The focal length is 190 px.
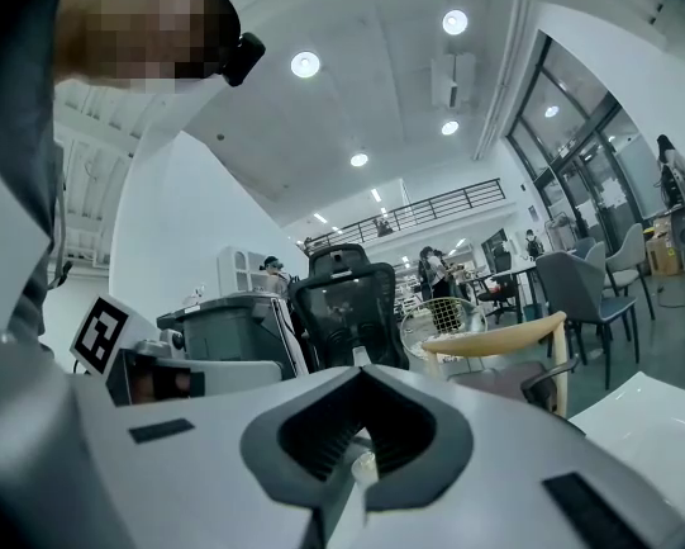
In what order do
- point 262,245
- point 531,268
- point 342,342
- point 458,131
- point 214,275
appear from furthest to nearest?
point 458,131 > point 262,245 > point 214,275 > point 531,268 > point 342,342

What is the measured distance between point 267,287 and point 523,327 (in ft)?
7.853

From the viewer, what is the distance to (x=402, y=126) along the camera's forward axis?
4142 millimetres

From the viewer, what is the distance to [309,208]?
6.484 meters

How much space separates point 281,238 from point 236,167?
307.5cm

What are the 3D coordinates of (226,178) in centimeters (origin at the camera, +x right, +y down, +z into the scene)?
(-192.8, -155.1, 271.6)

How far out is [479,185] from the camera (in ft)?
15.070

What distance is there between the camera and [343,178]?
18.631 feet

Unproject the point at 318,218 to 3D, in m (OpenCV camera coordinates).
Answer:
(-0.841, -1.908, 6.415)

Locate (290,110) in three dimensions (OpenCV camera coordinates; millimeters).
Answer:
(-1290, -3766, 3596)

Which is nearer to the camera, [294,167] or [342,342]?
[342,342]

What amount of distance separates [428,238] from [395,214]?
1263 mm

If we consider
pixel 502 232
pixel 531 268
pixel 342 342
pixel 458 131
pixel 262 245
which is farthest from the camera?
pixel 502 232

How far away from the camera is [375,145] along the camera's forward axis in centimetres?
469.8

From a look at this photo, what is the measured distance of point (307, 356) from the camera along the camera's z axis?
1.547 metres

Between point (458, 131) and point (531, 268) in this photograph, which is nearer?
point (531, 268)

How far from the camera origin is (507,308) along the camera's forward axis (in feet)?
7.260

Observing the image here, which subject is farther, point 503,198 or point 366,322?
point 503,198

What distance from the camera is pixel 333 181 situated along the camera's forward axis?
577.8 cm

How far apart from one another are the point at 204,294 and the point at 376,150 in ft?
18.291

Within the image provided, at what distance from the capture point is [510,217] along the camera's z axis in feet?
14.513

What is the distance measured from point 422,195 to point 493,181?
7.546 ft

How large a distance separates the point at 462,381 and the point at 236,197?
360.3 cm
